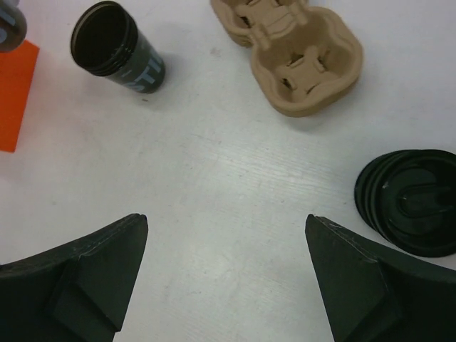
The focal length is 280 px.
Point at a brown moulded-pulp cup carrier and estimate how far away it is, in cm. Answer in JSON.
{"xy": [308, 55], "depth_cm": 33.3}
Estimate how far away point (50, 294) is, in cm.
6.8
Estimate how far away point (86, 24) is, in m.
0.353
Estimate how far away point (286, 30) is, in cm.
30.7
